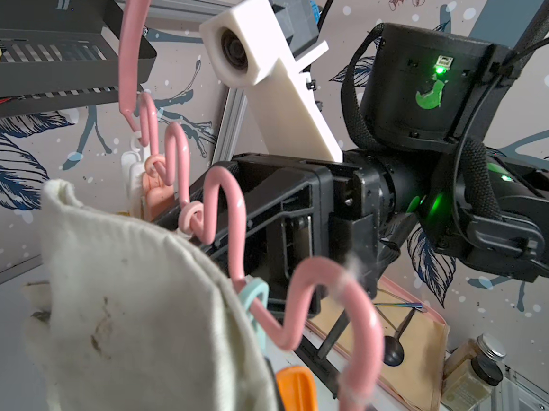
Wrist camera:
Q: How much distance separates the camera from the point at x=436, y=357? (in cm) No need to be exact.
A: 67 cm
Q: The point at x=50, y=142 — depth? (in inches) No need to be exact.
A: 20 in
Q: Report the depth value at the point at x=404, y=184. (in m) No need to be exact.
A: 0.20 m
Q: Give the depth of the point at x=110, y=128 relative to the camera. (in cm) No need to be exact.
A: 59 cm
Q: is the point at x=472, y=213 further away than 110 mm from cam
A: yes
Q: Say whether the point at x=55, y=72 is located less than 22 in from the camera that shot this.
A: yes
